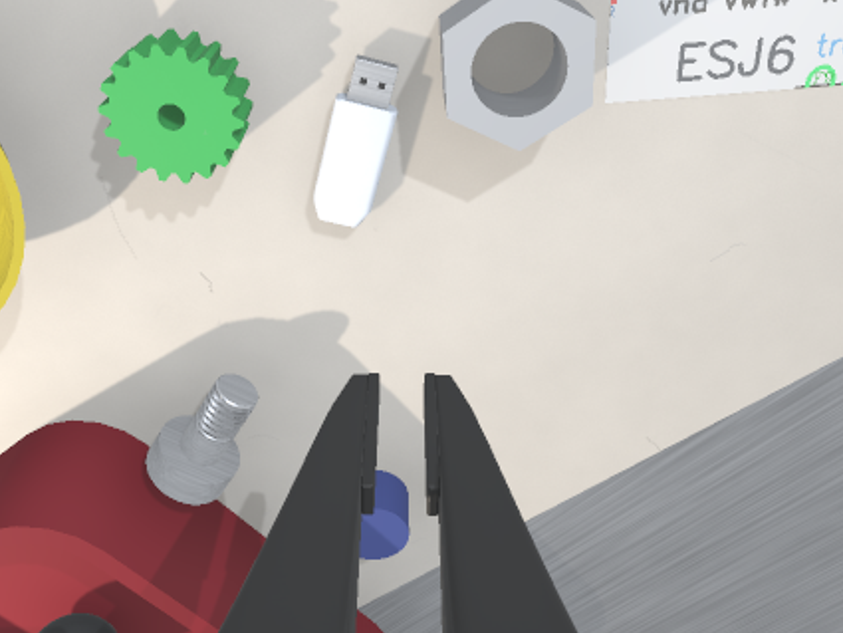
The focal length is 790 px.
left or right from the gripper to the gear at (185, 86) = left
left or right from the gripper to the plug at (356, 143) = left
left or right from the gripper to the bolt at (201, 445) = left
left or right from the gripper to the bin at (16, 586) = left
left or right from the gripper to the nut at (540, 98) = right
